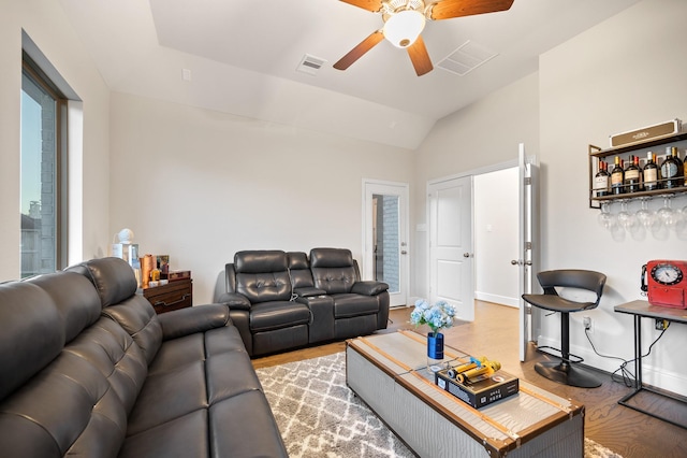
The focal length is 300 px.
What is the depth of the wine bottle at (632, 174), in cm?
234.2
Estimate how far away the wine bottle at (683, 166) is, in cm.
213.9
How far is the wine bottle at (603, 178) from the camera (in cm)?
254.1
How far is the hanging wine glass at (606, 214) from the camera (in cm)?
264.1
